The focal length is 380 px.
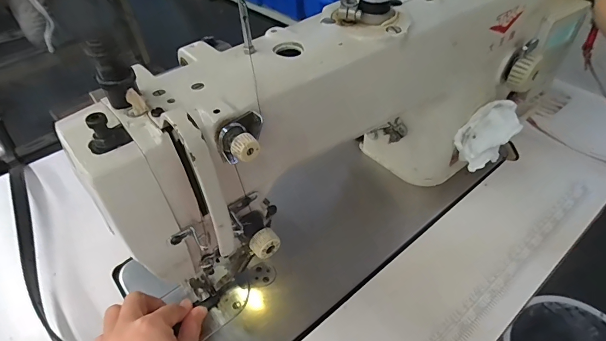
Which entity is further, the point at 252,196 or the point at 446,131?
the point at 446,131

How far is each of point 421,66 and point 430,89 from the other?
0.041 metres

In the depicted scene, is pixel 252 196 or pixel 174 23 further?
pixel 174 23

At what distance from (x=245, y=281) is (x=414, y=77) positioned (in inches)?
9.83

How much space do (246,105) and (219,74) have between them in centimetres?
3.2

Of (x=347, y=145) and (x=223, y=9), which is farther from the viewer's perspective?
(x=223, y=9)

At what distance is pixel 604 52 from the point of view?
0.416 metres

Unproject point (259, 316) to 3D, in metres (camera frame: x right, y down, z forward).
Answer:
(-0.041, 0.136, 0.351)

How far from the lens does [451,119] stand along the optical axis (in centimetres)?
39.2

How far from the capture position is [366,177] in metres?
0.481

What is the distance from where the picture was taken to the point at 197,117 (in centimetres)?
21.3

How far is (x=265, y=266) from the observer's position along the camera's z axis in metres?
0.390

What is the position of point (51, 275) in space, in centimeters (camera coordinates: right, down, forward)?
(-25.8, 10.7, 38.5)

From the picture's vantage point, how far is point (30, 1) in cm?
123.0

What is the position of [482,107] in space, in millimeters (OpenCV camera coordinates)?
(197, -69, 411)

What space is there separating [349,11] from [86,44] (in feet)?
5.900

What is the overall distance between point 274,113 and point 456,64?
0.615ft

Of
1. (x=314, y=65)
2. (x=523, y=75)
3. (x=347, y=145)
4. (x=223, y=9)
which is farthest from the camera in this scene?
(x=223, y=9)

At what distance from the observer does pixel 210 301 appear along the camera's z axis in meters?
0.362

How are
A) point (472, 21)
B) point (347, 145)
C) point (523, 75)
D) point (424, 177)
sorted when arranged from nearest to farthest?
point (472, 21) < point (523, 75) < point (424, 177) < point (347, 145)

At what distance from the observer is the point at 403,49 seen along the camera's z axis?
10.90 inches

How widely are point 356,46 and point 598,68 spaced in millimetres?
358

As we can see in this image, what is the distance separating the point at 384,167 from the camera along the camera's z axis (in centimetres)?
48.2
